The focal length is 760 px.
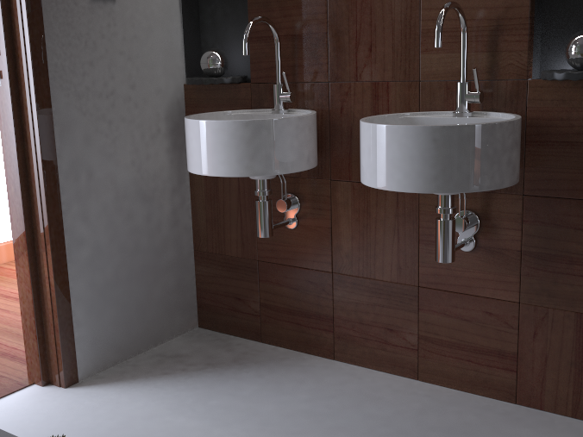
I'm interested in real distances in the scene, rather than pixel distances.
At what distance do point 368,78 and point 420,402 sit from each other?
100cm

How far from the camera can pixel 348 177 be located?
2.49 metres

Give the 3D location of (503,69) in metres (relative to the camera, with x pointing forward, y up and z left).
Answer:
(2.14, 0.41, -0.58)

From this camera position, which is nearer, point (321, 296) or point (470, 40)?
point (470, 40)

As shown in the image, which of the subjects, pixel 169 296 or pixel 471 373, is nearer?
pixel 471 373

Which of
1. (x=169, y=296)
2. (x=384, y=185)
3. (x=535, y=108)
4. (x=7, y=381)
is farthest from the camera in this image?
(x=169, y=296)

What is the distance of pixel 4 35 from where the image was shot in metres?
2.26

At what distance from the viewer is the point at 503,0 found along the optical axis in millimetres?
2103

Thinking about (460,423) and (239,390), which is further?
(239,390)

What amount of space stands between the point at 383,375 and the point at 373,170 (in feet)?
2.80

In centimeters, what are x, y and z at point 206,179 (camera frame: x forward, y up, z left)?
(284, 14, 32)

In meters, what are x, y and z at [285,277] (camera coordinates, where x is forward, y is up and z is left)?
(2.72, -0.21, 0.02)

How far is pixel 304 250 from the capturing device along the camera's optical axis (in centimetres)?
264

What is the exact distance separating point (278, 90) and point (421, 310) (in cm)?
84

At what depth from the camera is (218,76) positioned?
2690 millimetres

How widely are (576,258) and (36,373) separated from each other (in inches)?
67.6

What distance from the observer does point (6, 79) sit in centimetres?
229

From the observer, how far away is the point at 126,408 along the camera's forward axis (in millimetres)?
2339

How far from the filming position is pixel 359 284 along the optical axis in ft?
8.34

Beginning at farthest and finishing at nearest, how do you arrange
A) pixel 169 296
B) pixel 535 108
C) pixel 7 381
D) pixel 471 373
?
pixel 169 296, pixel 7 381, pixel 471 373, pixel 535 108

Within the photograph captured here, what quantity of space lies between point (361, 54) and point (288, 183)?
51 centimetres

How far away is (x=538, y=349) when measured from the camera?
7.34 feet

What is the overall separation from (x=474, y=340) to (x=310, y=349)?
620 millimetres
